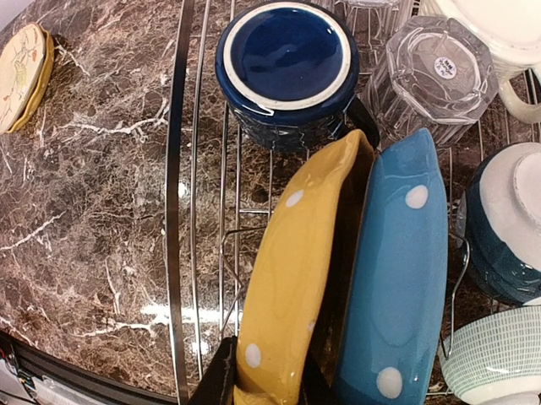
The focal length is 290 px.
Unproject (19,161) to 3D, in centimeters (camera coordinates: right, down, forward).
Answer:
(-40.7, -6.9, 36.2)

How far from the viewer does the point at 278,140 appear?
0.193 metres

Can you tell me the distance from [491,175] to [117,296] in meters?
0.380

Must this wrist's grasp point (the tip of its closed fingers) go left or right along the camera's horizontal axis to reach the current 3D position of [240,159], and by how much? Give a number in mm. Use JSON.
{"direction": "left", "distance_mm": 21}

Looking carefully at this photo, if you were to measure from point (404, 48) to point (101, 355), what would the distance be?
463mm

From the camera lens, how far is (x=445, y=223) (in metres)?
0.065

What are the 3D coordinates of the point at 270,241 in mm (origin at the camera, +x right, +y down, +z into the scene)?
(2, 11, 83)

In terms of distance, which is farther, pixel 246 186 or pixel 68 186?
pixel 68 186

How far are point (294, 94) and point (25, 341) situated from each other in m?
0.612

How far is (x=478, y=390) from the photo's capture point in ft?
0.414

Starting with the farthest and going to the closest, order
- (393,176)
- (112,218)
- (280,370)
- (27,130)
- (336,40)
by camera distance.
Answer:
(27,130), (112,218), (336,40), (393,176), (280,370)

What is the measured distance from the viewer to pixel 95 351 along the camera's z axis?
0.323 m

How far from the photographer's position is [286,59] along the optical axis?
0.471ft

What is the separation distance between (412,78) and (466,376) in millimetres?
190

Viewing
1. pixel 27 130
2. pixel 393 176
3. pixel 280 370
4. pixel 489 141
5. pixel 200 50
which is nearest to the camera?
pixel 280 370

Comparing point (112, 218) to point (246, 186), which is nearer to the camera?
point (246, 186)

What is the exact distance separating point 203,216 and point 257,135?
0.109 m

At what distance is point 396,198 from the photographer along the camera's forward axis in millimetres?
77

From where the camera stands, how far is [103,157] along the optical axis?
30.8 cm

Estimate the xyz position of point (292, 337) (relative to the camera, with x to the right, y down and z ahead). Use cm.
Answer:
(0.7, 3.2, 6.4)

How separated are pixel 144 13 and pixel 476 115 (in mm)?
373

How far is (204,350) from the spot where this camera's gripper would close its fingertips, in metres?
0.224

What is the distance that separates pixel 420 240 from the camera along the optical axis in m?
0.066

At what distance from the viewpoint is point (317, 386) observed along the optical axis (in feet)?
0.199

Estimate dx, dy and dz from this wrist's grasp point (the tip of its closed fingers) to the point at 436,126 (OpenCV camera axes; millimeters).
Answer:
(91, -92, 35)

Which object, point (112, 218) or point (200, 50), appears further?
point (112, 218)

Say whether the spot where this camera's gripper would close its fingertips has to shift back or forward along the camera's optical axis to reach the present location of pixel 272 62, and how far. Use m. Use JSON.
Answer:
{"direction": "forward", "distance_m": 0.050}
